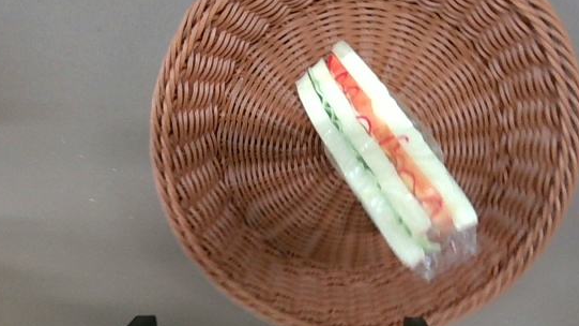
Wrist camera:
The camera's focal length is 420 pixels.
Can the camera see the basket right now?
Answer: yes
